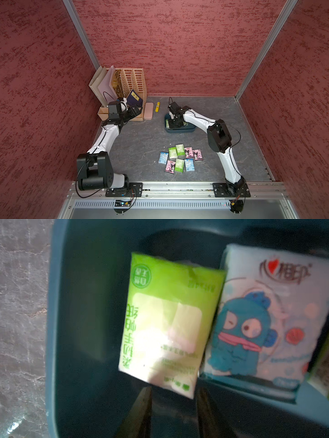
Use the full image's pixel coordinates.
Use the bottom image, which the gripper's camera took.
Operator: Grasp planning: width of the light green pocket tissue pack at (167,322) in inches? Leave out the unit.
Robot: 1.9
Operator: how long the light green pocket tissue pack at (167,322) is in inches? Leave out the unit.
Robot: 2.7
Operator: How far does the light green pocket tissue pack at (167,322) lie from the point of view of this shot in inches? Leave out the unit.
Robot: 3.3
